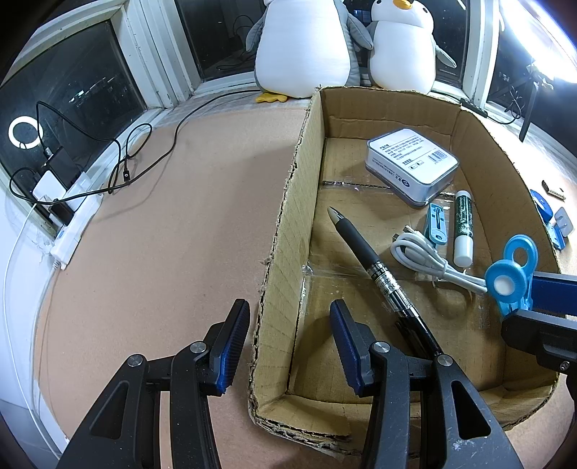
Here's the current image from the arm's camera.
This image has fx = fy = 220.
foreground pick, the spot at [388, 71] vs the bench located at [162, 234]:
bench located at [162, 234]
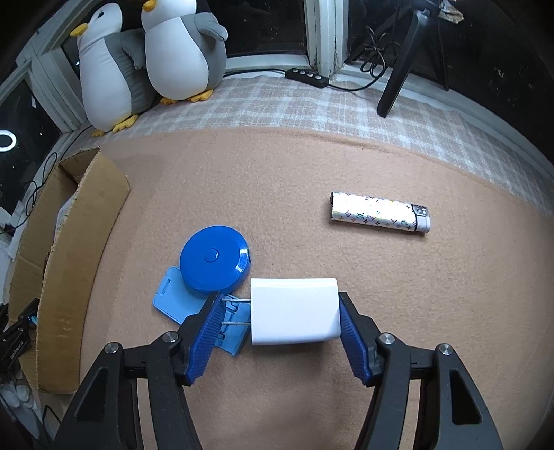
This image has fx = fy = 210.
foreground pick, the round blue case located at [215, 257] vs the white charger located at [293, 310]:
white charger
